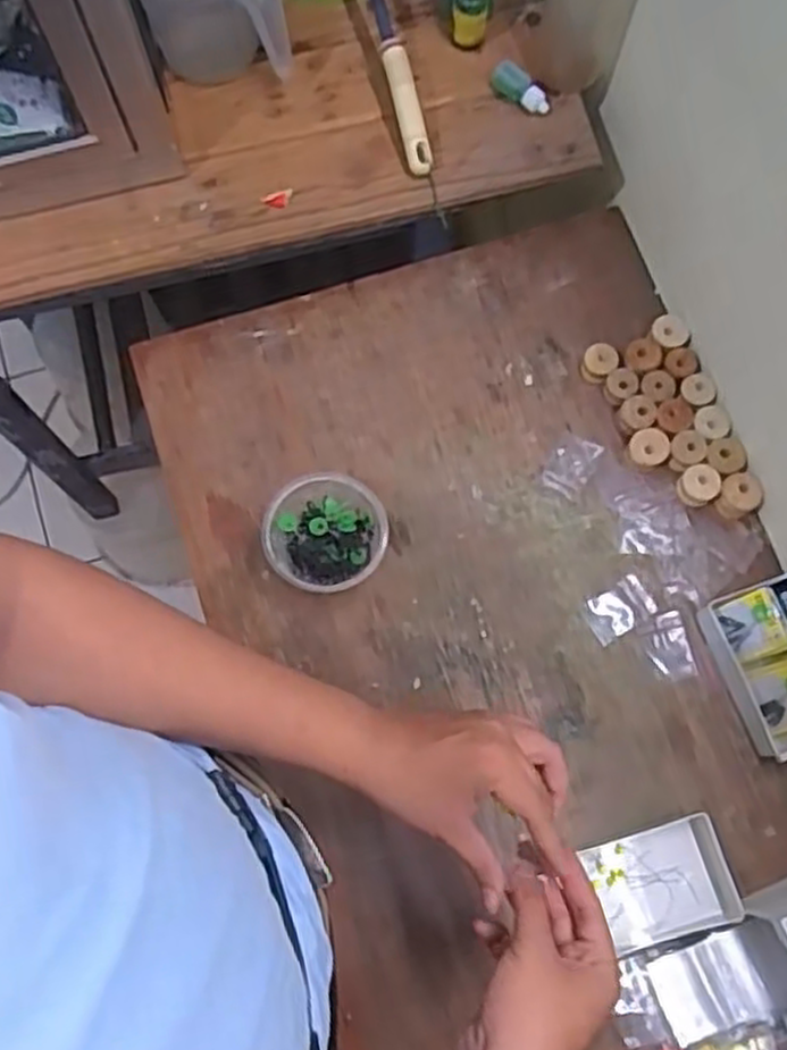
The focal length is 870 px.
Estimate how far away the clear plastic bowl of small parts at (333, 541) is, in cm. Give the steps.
Opposite edges: (260, 534), (390, 534)
True span ≈ 11.2 cm
Span in the image = 390 − 260 = 130 px
Depth = focal length × true span / span in the image = 870 × 11.2 / 130 = 75.0 cm
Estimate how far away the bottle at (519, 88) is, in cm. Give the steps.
Opposite edges: (490, 75), (550, 108)
True span ≈ 6.2 cm
Span in the image = √((550 − 490)² + (108 − 75)²) = 68 px
Depth = focal length × true span / span in the image = 870 × 6.2 / 68 = 79.3 cm
